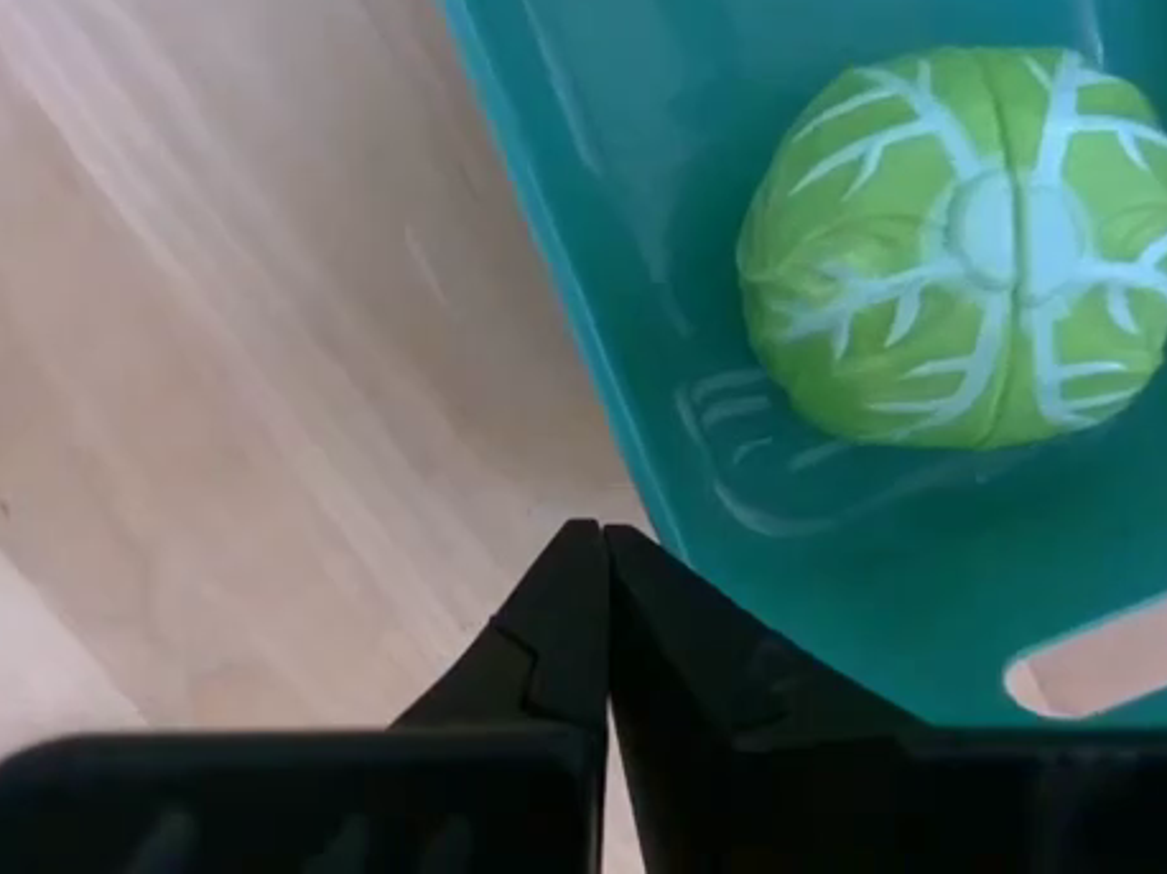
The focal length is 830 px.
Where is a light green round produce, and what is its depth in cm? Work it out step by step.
Position in the image: (966, 253)
Opposite edges: (969, 49), (969, 447)
Span in pixels = 447 - 49 = 398 px
Real span ≈ 4.8 cm
Distance from the camera = focal length * real span / span in pixels = 830 * 4.8 / 398 = 10.0 cm
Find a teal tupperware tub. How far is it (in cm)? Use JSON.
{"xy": [926, 559], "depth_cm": 13.6}
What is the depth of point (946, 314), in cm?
9.6
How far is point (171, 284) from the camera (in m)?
0.120
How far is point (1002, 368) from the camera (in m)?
0.097
